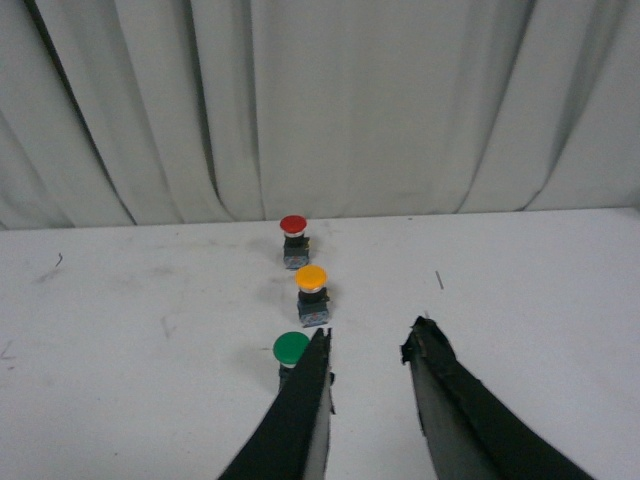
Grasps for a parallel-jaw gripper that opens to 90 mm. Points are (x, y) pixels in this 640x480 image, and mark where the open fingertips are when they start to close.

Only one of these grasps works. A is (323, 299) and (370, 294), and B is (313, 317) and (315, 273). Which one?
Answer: B

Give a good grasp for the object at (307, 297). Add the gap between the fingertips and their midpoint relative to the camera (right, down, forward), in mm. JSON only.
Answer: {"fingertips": [[288, 295], [335, 292]], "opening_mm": 58, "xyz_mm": [-11, 60, 488]}

